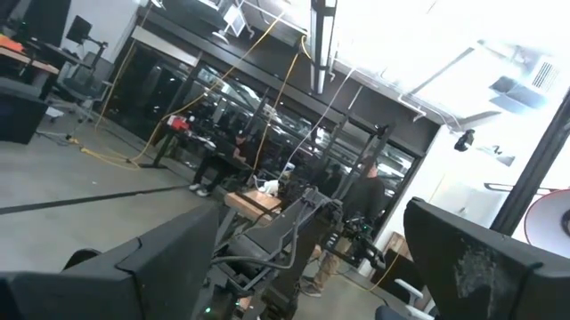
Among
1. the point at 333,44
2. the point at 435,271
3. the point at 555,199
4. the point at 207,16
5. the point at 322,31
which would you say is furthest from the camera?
the point at 207,16

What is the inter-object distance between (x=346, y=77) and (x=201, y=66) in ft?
8.439

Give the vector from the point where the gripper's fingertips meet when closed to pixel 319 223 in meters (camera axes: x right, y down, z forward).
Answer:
(0.054, 0.101, 0.458)

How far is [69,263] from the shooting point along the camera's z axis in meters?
0.632

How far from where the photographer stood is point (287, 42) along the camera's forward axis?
5007 millimetres

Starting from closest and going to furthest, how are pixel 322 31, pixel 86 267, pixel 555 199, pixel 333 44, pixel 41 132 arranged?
pixel 86 267 < pixel 555 199 < pixel 322 31 < pixel 333 44 < pixel 41 132

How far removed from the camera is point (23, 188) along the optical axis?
2345mm

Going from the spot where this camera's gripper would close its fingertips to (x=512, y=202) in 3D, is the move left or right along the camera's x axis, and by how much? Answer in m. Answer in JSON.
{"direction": "right", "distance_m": 0.523}

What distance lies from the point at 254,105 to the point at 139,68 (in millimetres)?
2258

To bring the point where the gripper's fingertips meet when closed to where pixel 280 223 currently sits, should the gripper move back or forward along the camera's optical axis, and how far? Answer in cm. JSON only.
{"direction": "forward", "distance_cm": 37.7}

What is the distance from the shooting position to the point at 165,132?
197.46 inches

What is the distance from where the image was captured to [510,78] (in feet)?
8.256

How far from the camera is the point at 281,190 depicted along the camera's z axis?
3.006m

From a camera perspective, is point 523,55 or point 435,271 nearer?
point 435,271

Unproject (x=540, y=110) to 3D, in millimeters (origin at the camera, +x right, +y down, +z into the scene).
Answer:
(2330, -479, 2618)

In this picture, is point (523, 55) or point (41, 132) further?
point (41, 132)

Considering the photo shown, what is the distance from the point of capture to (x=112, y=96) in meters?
5.267

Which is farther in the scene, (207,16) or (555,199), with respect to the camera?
(207,16)

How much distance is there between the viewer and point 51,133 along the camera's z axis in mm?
3748

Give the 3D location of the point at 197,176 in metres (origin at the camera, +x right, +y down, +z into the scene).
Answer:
(-1.467, 0.226, 4.728)

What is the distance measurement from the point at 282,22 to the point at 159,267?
5060 mm

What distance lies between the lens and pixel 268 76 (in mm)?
5048

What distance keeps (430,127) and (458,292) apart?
5.378 metres

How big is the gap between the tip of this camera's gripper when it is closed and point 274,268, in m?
0.341

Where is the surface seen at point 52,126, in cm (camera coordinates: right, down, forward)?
(-327.5, -50.6, 399.3)

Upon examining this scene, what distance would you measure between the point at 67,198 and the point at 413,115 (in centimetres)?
488.1

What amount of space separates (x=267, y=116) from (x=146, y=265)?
5023mm
